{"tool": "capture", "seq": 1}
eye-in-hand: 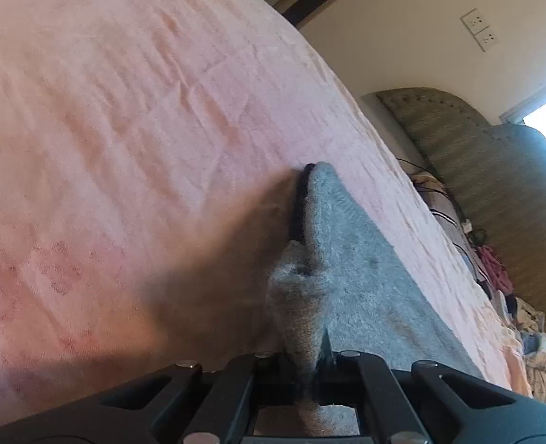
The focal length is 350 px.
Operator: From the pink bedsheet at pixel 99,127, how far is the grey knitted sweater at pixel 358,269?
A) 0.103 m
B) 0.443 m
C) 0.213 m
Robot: C
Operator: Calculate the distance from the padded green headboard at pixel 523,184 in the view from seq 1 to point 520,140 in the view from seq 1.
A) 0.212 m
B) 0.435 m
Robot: A
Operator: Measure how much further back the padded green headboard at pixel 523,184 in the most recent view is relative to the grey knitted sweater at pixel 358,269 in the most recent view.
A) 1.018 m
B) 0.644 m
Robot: A
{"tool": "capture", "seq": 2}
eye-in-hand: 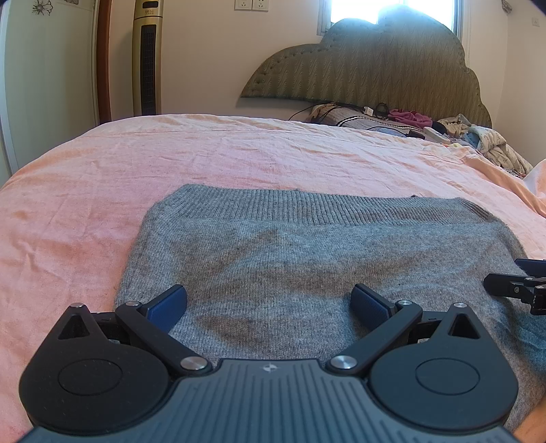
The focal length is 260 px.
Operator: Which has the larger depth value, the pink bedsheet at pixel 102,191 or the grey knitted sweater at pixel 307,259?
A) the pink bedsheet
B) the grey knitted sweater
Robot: A
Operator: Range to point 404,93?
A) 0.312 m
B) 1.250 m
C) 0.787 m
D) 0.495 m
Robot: B
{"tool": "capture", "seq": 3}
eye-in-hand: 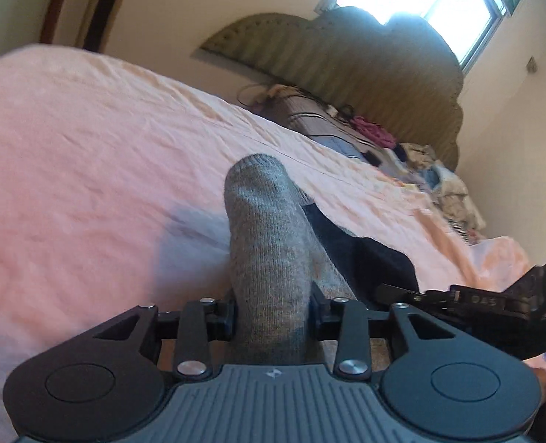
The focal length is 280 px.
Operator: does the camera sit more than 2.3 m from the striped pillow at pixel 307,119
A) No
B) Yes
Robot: A
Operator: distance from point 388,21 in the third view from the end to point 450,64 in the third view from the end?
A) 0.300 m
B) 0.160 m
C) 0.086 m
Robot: A
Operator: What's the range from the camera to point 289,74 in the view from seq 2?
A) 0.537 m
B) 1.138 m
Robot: B
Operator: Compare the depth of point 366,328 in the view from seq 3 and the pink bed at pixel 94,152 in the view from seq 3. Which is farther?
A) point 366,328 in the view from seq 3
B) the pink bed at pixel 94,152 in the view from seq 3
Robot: B
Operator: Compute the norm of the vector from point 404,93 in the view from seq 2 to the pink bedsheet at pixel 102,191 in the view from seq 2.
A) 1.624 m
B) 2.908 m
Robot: A
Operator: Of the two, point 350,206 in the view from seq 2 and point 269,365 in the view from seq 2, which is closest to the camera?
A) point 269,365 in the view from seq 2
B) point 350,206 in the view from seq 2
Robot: A
